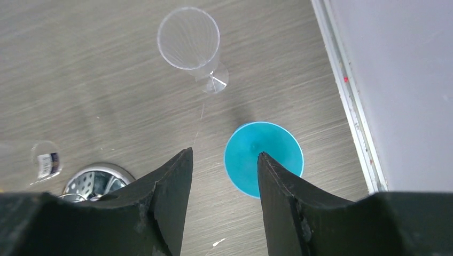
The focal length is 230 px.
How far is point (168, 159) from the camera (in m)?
0.420
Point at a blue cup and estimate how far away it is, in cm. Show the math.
Position in the image: (260, 137)
Endpoints: (227, 174), (295, 138)
Apparent size = √((295 − 227)² + (174 − 138)²) = 77 px
Physical size ≈ 8.2 cm
Distance = focal length × physical size ÷ apparent size = 230 × 8.2 ÷ 77 = 24.5 cm
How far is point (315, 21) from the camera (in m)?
0.401
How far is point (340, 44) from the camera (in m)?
0.403
